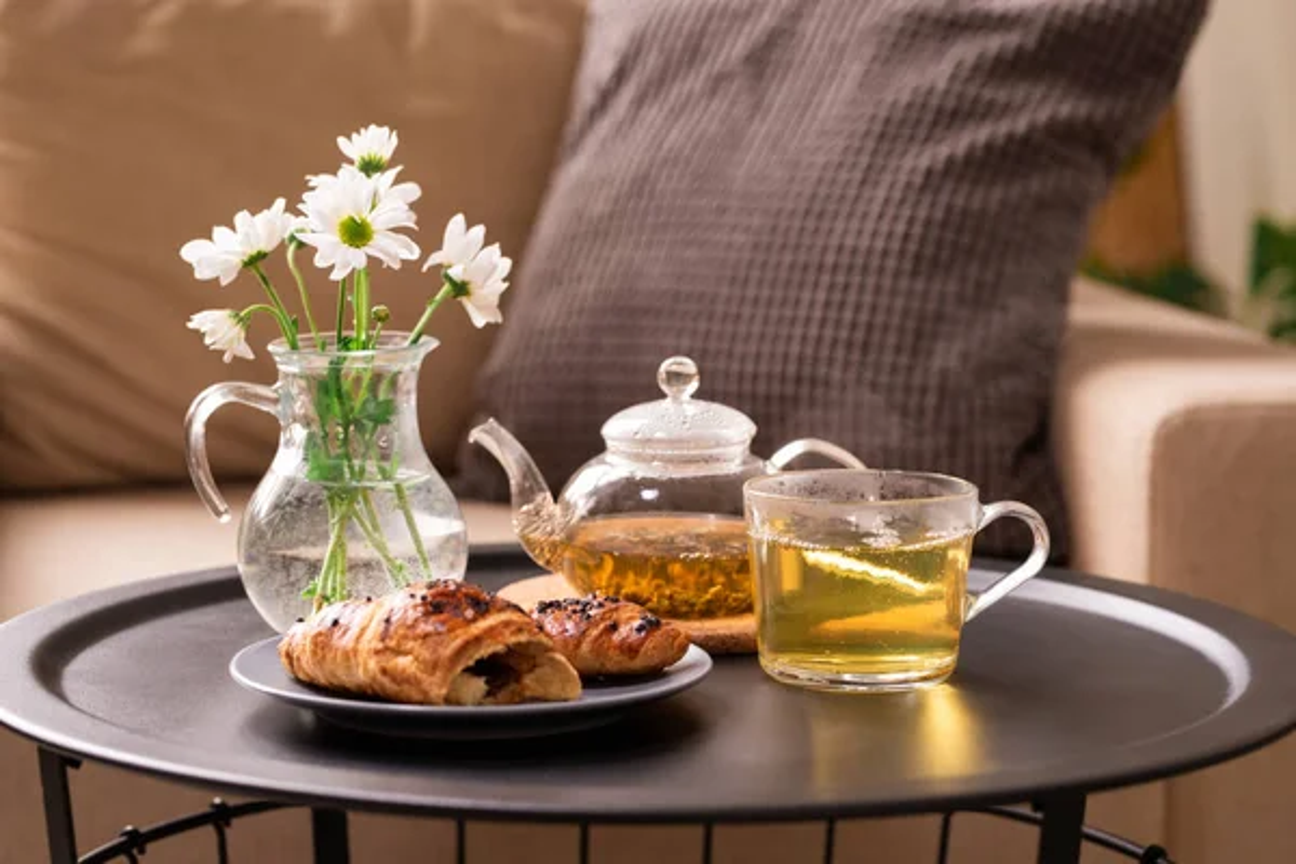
What's the as-the-crow-flies distance from the dark gray plate near (467, 720) to the glass teacup near (869, 575)? roughly 0.7 feet
Give me the depth of the glass teapot near (651, 504). roughly 4.9 feet
Depth reading at the point at (424, 487)? roughly 4.7 feet
